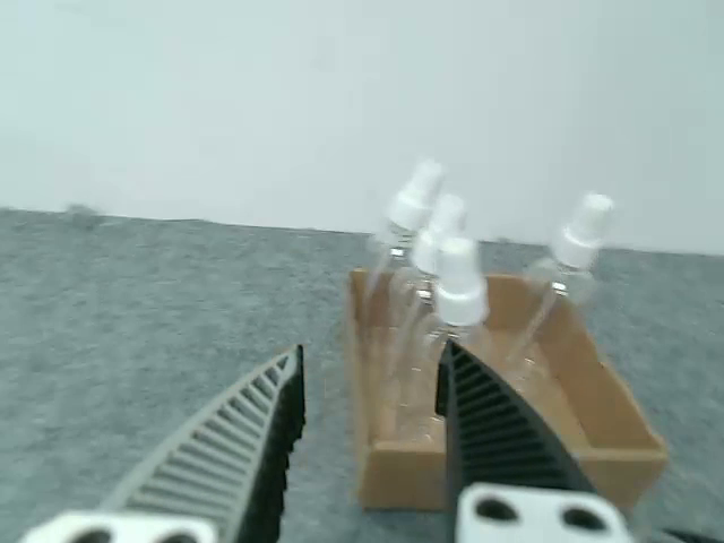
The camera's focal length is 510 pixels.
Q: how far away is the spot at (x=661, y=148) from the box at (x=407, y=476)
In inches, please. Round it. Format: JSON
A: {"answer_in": 16}
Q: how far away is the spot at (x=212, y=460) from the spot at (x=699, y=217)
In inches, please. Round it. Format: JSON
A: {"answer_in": 23}
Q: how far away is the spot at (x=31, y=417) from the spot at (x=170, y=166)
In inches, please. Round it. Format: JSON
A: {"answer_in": 10}
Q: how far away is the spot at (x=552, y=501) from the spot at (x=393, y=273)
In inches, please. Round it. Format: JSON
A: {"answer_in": 11}
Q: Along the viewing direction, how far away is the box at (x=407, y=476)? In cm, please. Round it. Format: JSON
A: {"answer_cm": 27}
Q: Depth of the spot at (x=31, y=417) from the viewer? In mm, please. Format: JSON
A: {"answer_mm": 318}
